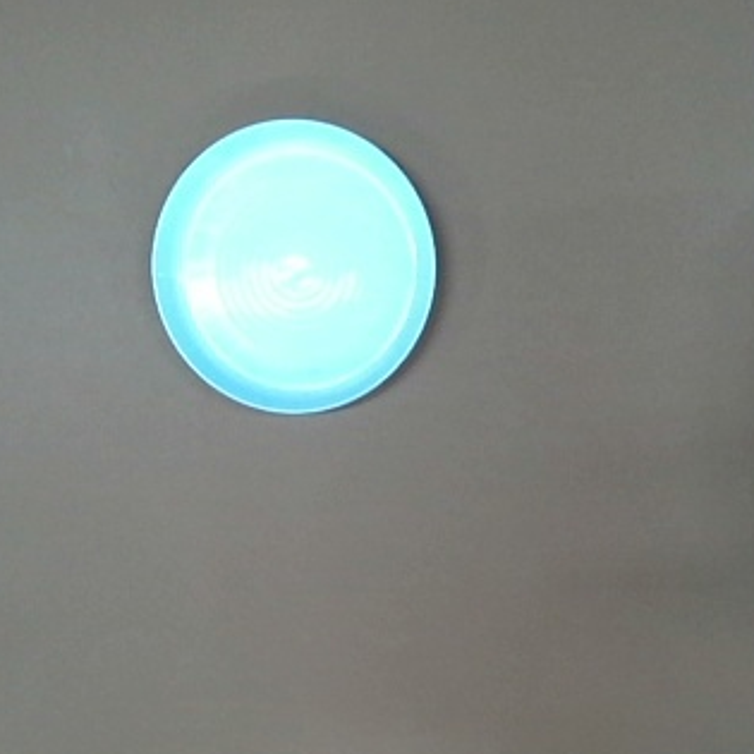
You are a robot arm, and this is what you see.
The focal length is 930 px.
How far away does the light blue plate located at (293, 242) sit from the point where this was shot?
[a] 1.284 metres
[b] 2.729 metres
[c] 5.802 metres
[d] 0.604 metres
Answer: [d] 0.604 metres
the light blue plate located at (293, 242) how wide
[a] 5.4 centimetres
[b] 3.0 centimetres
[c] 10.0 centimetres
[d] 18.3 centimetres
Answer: [d] 18.3 centimetres
